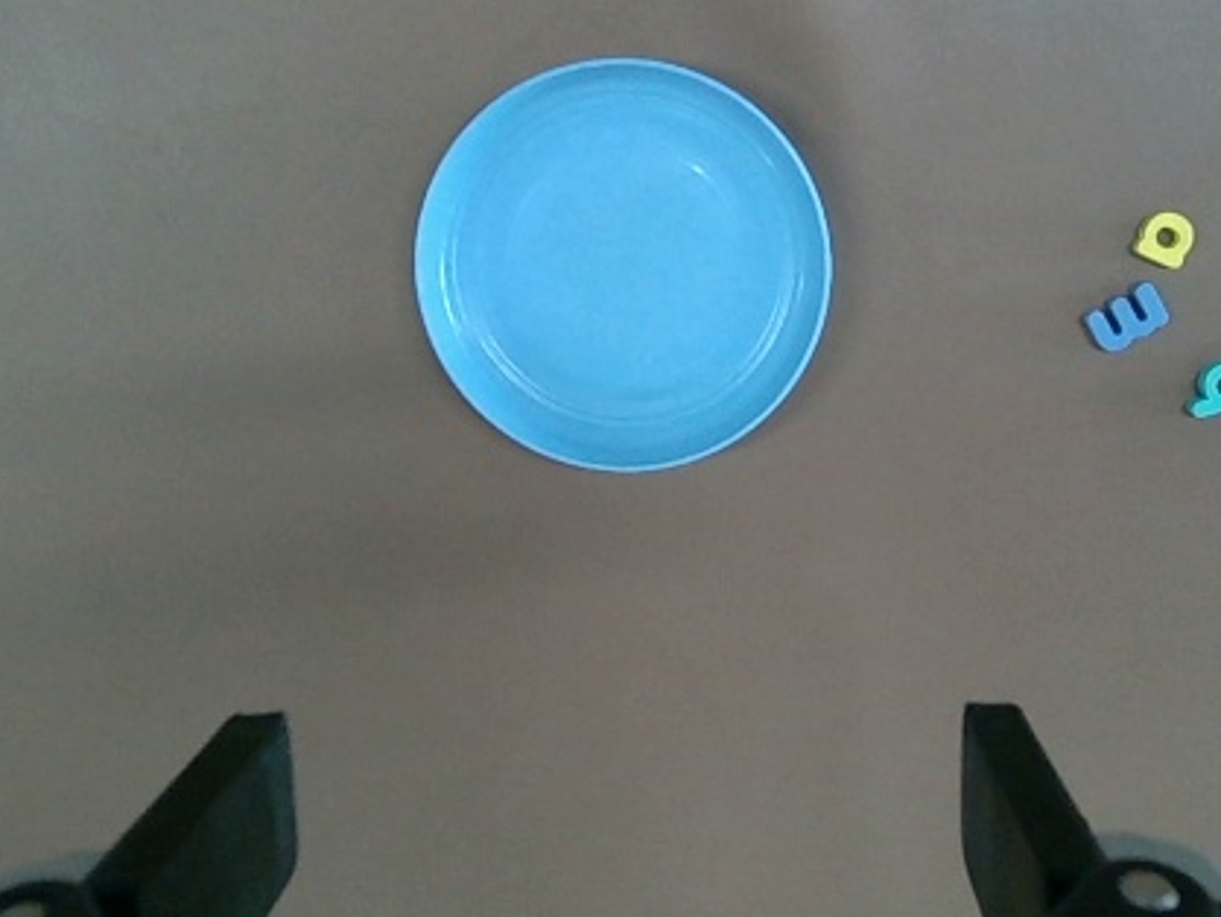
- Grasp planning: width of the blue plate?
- 8 inches
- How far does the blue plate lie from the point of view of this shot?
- 22 inches
